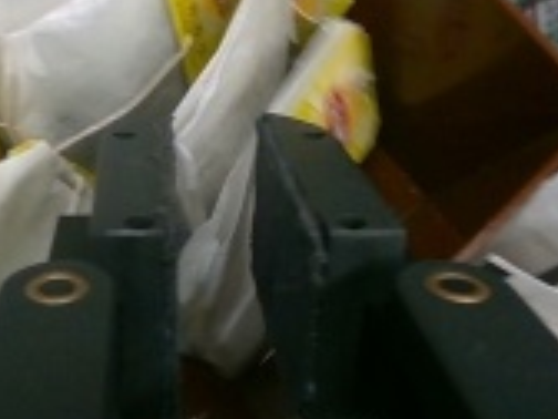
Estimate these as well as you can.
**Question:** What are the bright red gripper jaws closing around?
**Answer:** The jaws are black, not red; a white packet is between them.

**Question:** Is the distance from the camera to the spot at pixel x=14, y=51 smaller than the distance from the camera to the spot at pixel x=406, y=147?
**Answer:** yes

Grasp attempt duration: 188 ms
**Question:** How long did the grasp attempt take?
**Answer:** 188 ms

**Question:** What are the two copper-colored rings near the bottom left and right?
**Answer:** Metal-rimmed holes on the gripper

**Question:** depth of the white tea bag at x=224, y=98
(Unit: centimeters) No need to be exact.
**Answer:** 10 centimeters

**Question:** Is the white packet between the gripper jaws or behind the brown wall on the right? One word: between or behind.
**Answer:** Between

**Question:** How far apart are the spot at pixel x=78, y=184 and the white tea bag at x=224, y=98 in real space, point to point (centimeters)? No need to be exact.
**Answer:** 3 centimeters

